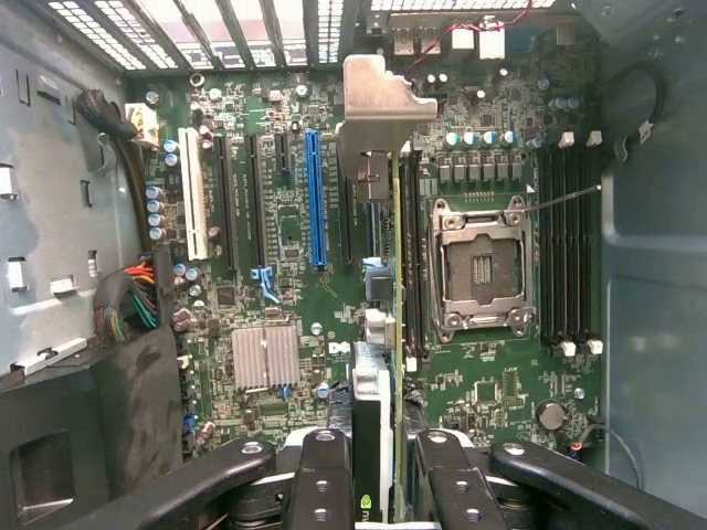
Depth to the square processor socket at (482, 266), please. In cm, please. -> About 31.2 cm
how far away is the green motherboard at (287, 310) from the camera in this shot
In cm, please. -> About 30.8 cm
Depth reading at the gpu at (375, 430), in cm? -> About 12.4 cm
So how far away from us is the point at (473, 385) in this picture, in cm? -> About 32.2 cm
